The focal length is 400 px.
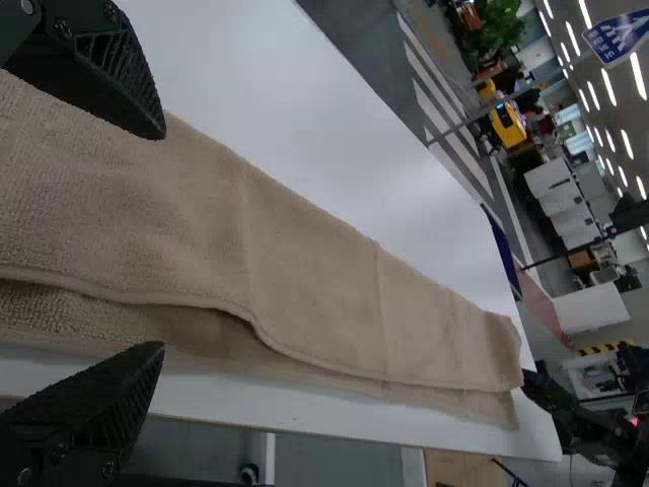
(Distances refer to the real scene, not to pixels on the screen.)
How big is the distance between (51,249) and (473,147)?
6698 mm

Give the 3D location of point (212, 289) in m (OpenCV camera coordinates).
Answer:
(-0.074, 0.033, 0.266)

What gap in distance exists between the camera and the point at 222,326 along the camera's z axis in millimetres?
267

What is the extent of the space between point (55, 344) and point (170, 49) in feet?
0.882

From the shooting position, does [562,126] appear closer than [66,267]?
No

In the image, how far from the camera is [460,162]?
5241mm

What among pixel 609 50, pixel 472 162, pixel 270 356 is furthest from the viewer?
pixel 472 162

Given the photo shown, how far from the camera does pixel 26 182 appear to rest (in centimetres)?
20.8

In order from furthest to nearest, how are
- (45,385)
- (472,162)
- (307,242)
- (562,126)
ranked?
(562,126), (472,162), (307,242), (45,385)

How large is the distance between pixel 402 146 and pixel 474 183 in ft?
16.457

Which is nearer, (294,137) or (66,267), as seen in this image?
(66,267)

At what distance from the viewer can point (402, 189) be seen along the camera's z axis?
66.0 centimetres

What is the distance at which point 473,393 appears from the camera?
536 millimetres

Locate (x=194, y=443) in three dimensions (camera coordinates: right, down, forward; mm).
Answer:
(-342, 540, 1044)

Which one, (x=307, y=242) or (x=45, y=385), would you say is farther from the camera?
(x=307, y=242)

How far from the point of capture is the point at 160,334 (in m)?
0.235

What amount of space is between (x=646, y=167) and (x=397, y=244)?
786.3 cm

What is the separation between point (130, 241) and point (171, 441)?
3.157 ft

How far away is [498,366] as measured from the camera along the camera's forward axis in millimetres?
633

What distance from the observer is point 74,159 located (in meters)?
0.232

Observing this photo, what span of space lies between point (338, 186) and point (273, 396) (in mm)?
280

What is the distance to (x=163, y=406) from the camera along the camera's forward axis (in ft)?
0.734

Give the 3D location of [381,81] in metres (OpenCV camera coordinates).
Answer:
(0.580, -1.580, 3.972)
